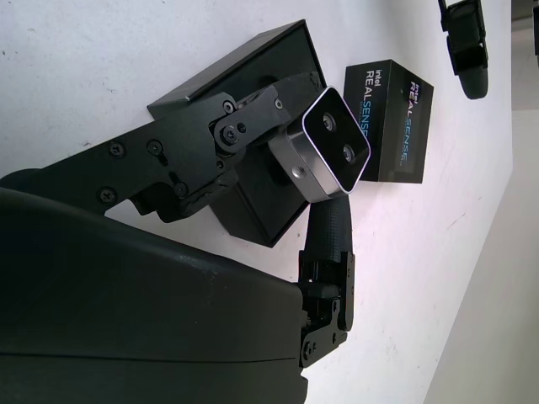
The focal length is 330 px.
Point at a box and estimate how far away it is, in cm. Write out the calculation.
Location: (388, 100)
Edge pixels: (383, 181), (390, 59)
Apparent span = √((390 - 383)² + (181 - 59)²) = 122 px
Real span ≈ 9.6 cm
Depth = focal length × real span / apparent span = 330 × 9.6 / 122 = 26.0 cm
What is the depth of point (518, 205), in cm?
70.9
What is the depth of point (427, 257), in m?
0.445
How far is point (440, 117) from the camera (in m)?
0.429
